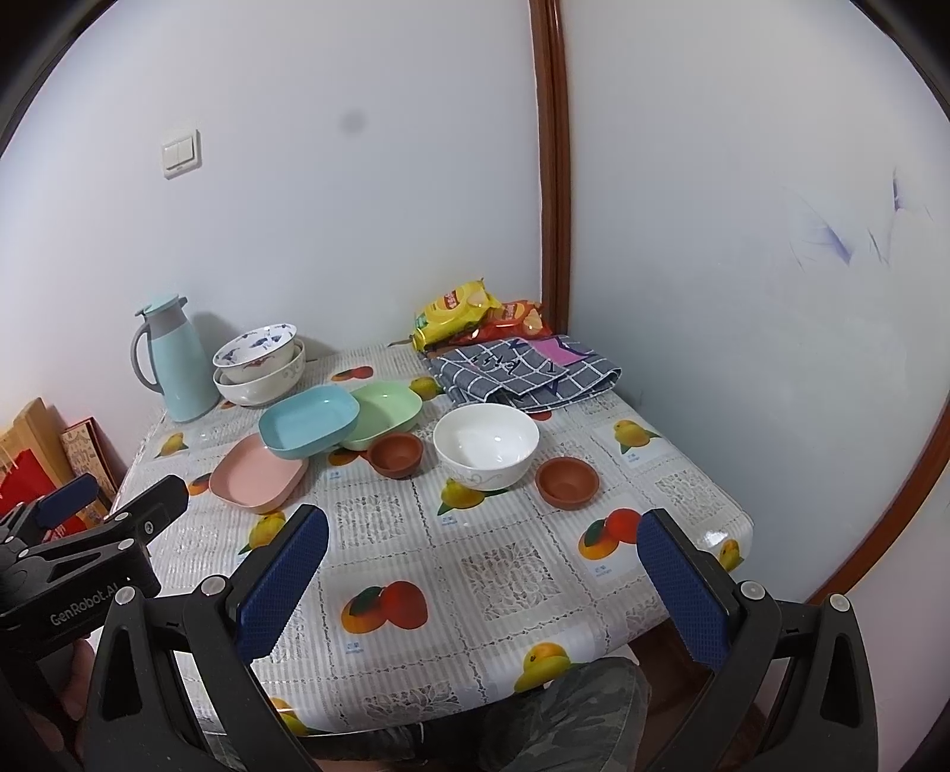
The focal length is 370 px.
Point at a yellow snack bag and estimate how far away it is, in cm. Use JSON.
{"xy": [460, 309], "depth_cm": 67.8}
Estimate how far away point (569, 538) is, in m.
0.360
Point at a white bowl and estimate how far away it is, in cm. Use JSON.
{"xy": [486, 443], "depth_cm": 46.7}
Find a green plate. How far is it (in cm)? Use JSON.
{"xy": [390, 405], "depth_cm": 57.2}
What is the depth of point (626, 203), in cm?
57.5
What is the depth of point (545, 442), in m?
0.491
